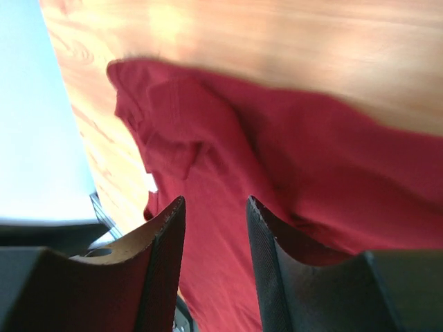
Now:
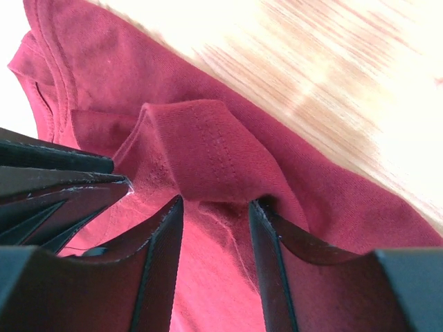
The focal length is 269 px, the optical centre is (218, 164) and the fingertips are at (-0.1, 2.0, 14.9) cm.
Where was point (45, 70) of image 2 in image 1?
[127, 109]
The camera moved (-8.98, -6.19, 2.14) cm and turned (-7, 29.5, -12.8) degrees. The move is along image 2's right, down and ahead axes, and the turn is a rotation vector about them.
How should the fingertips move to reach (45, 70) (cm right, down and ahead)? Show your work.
In image 1: (127, 109)
Lens distortion: small
Without the rotation = (127, 109) rotated by (7, -29.5, 12.8) degrees = (-62, -6)
Parallax in x = -62 - 45 = -107 px
Pixels from centre = -62 - 218 = -280 px
Depth = (focal length * move right - pixels from centre * move ahead) / parallax = (269 * (-8.98) - (-280) * 2.14) / (-107) = (-2415.62 - (-599.2)) / (-107) = -1816.42 / (-107) = 17.0 cm
Right of the camera ≈ -11.1 cm
Down from the camera ≈ -6.0 cm
From the fingertips = (right, down, depth) - fingertips = (-11.1, -6.0, 17.0) - (-0.1, 2.0, 14.9) = (-11.0, -8.0, 2.1) cm
Between the fingers? no
